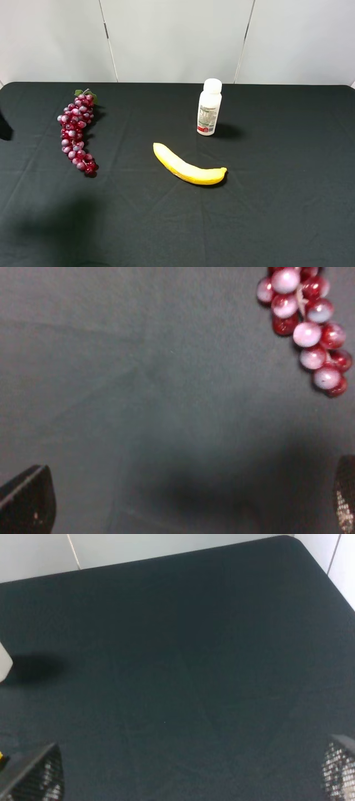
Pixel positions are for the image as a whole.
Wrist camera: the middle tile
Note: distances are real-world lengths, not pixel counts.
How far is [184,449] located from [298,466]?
0.344ft

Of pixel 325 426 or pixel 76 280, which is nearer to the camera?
pixel 76 280

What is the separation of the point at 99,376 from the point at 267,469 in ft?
0.554

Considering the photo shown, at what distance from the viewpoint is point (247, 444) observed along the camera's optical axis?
0.979 feet

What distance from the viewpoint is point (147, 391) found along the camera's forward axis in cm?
28.7

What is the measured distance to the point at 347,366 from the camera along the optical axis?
0.894 feet

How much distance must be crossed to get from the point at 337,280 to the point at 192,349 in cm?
13.8

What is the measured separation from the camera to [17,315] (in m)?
0.271

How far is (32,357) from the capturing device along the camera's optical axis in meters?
0.275

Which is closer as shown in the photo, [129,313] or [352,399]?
[129,313]

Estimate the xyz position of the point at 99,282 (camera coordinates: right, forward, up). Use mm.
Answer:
(-63, 275, 94)

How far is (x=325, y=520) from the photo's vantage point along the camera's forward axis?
1.027ft

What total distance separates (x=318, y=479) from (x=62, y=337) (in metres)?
0.255

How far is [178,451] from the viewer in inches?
11.59

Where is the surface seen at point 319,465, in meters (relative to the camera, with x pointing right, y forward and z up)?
(0.128, 0.306, -0.060)

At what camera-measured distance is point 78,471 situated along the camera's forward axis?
0.947ft
